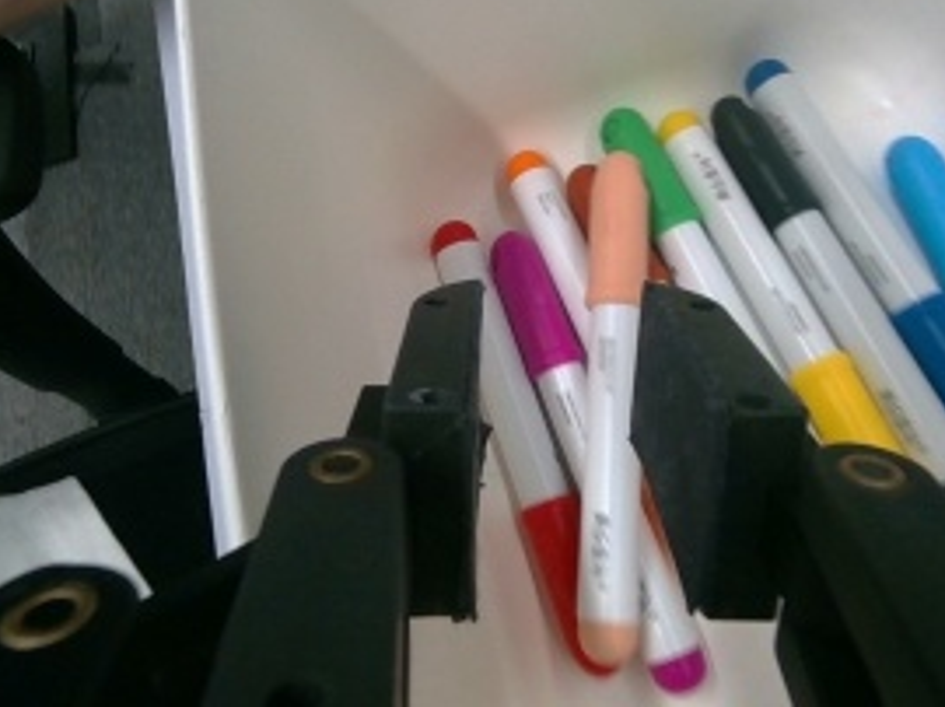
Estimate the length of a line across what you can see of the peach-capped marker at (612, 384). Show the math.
True span: about 13.8 cm
Endpoints: (607, 663), (617, 155)
Span in pixels = sqrt((617 - 607)^2 + (663 - 155)^2) = 508 px
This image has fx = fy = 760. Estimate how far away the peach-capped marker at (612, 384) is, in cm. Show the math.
Depth = focal length * true span / span in pixels = 760 * 13.8 / 508 = 20.6 cm
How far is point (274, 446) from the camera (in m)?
0.104
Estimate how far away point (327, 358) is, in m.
0.126
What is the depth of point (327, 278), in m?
0.143
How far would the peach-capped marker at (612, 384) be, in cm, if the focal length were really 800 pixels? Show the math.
Depth = focal length * true span / span in pixels = 800 * 13.8 / 508 = 21.7 cm
